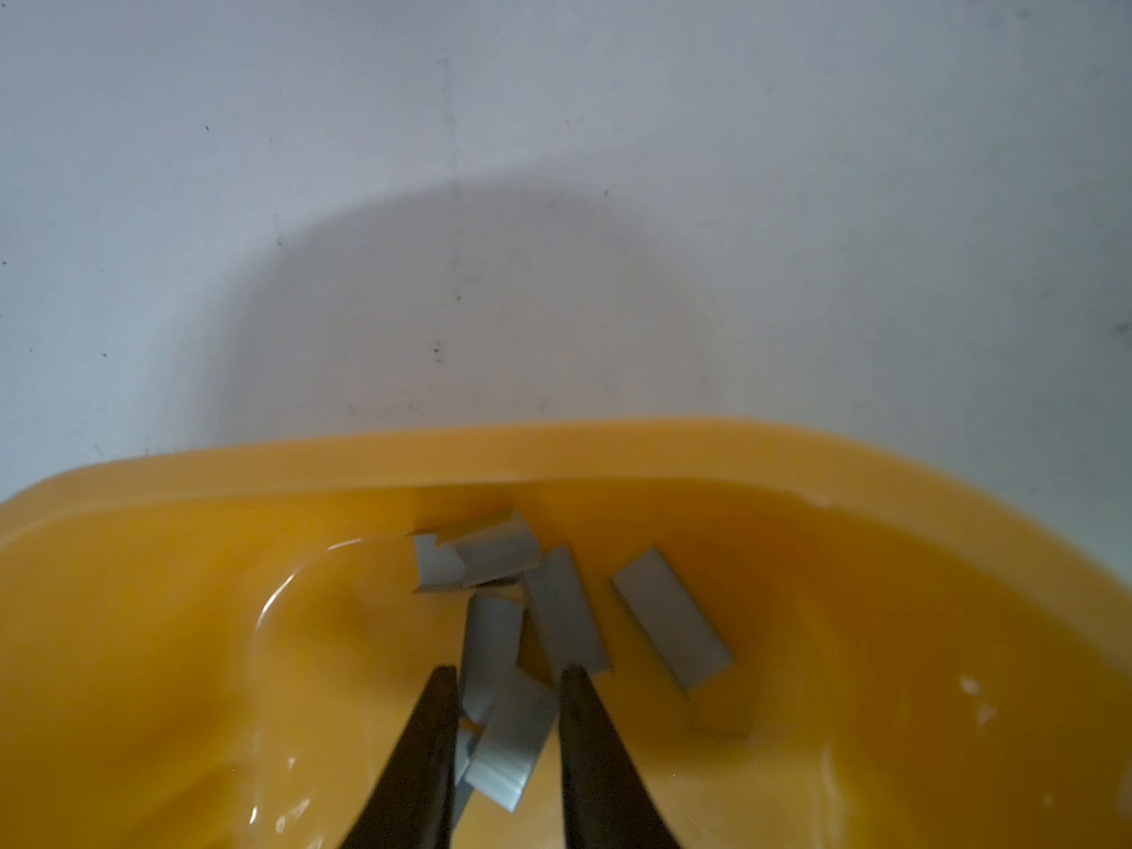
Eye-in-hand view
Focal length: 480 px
the grey metal staple strip, width
Use a full sentence. In reality, the grey metal staple strip is 1.3 cm wide.
Okay, and how long is the grey metal staple strip? Use a full sentence. The actual length of the grey metal staple strip is close to 2.6 cm.
